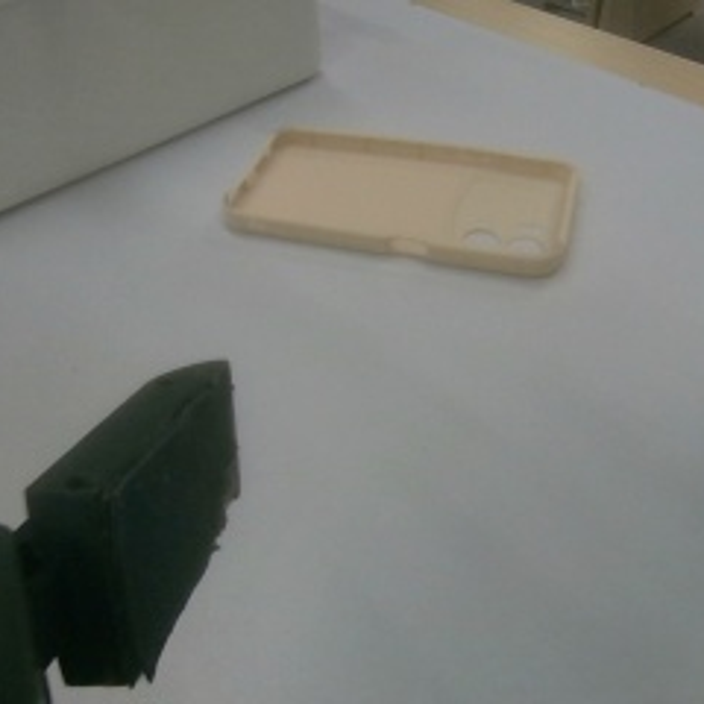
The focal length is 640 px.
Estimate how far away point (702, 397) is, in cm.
22.8
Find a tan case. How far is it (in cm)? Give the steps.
Pixel: (409, 200)
Endpoints: (246, 178), (574, 223)
Size in pixels = √((574 − 246)² + (223 − 178)²) = 331 px
Real size ≈ 16.4 cm
Distance from the camera = focal length × real size / size in pixels = 640 × 16.4 / 331 = 31.7 cm
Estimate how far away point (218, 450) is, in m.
0.090
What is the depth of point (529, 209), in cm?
30.1
